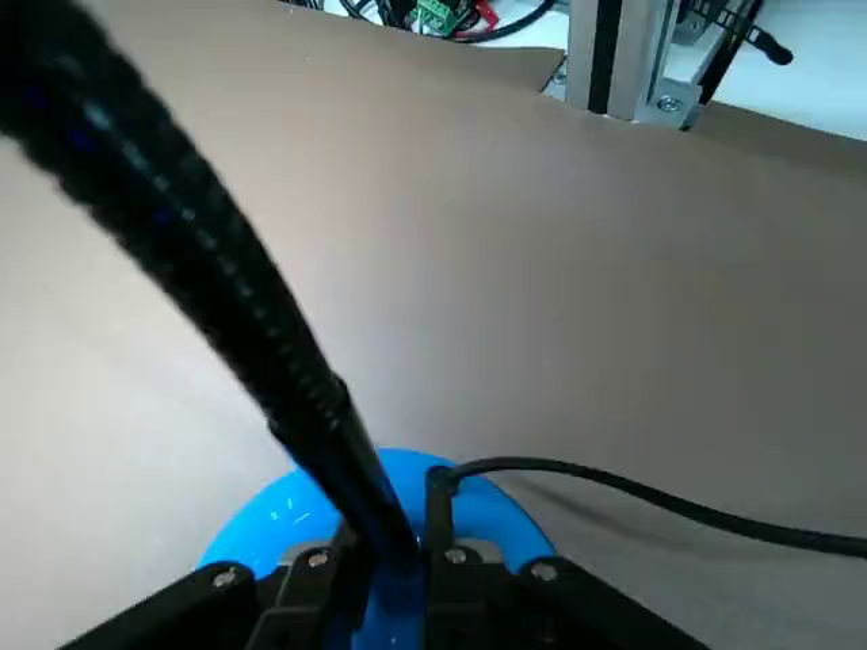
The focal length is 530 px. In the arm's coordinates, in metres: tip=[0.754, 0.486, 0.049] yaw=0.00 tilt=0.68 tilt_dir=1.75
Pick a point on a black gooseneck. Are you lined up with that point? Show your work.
Black gooseneck: pixel (293, 354)
Going straight down, the gripper lands at: (406, 510)
Gap right in the picture: about 0.009 m, after correcting for the viewing angle (in raw pixels, the point is left of the landing spot)
Gap up in the picture: about -0.007 m, after correcting for the viewing angle (in raw pixels, the point is above the landing spot)
Picture right, in the arm's axes = (cos(yaw), sin(yaw)) = (cos(0.00), sin(0.00)) = (1.000, 0.000)
Picture up, in the arm's axes = (-sin(yaw), cos(yaw)) = (0.000, 1.000)
Move = gap right * picture right + gap up * picture up = 0.009 * (1.000, 0.000) + (-0.007) * (0.000, 1.000) = (0.009, -0.007) m
New position = tip + move = (0.754, 0.486) + (0.009, -0.007) = (0.763, 0.479) m
Distance to move = sqrt(0.009^2 + (-0.007)^2) = 0.011 m
Lined up (within 0.02 m)? 0.011 < 0.02, so yes
